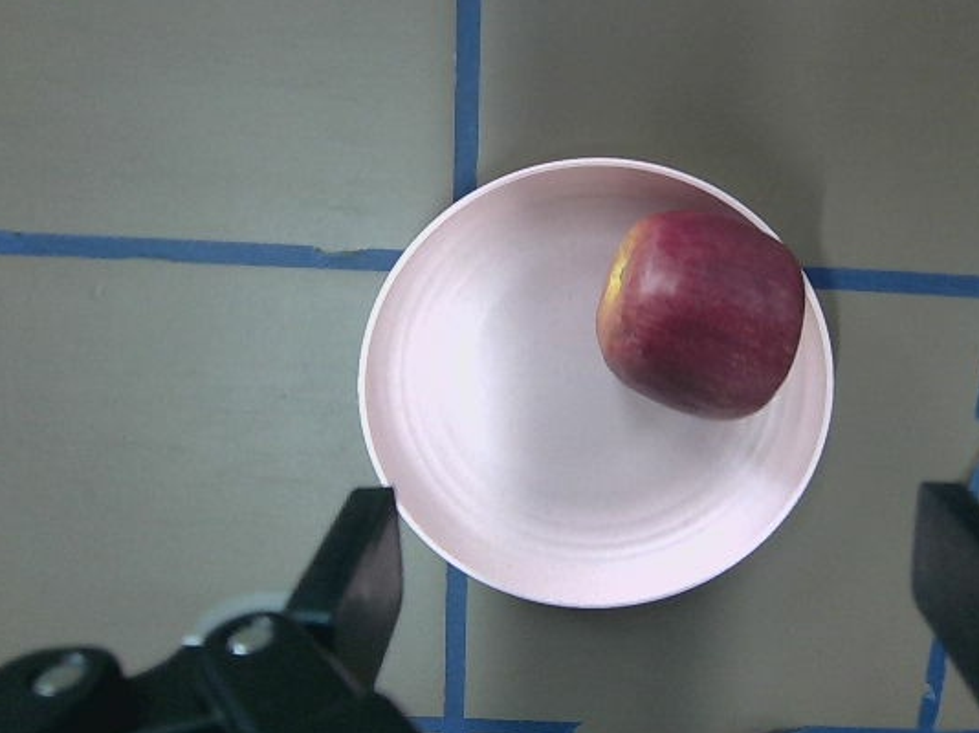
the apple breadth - 7.5 cm.
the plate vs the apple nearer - The apple.
